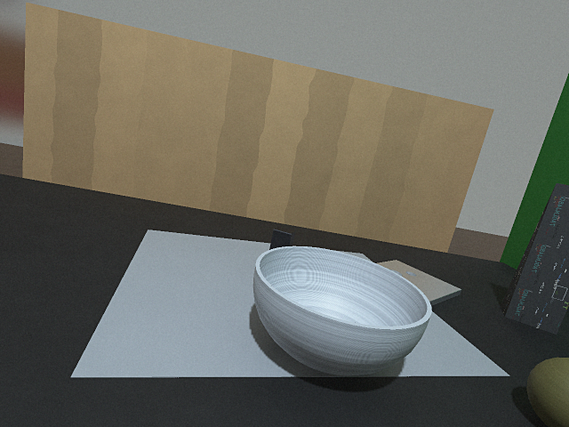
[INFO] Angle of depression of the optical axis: 13 degrees
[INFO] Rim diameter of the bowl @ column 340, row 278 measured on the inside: 14 centimetres
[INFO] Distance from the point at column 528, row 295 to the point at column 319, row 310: 30 centimetres
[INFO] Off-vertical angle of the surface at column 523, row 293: 0 degrees
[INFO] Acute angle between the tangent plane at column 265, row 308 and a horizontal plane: 80 degrees
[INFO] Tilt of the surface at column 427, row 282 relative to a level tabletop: 0 degrees
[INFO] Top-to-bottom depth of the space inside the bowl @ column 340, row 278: 6 centimetres
